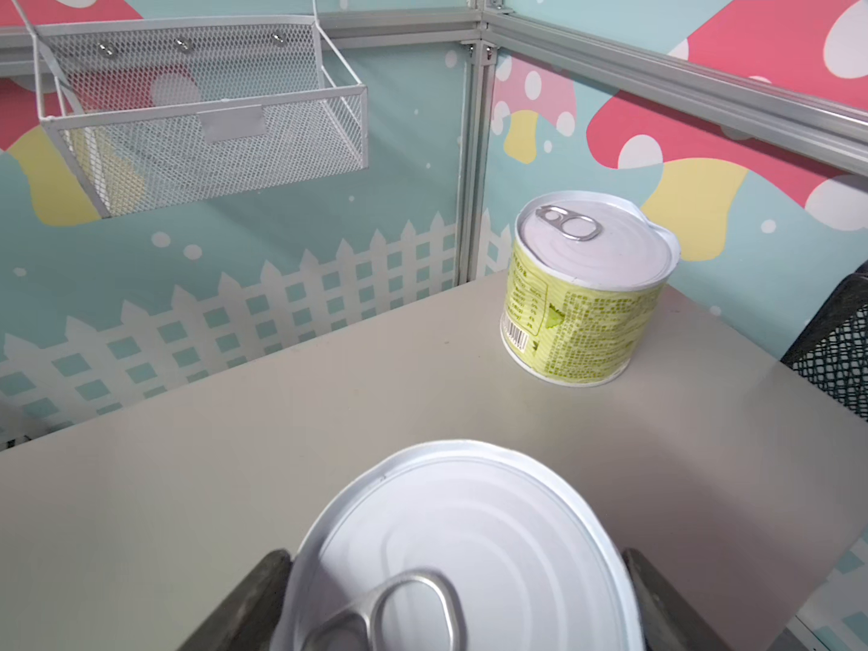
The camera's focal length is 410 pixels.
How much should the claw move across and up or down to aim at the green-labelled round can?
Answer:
55 millimetres right, 19 millimetres up
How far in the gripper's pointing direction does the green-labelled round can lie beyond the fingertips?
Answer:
102 millimetres
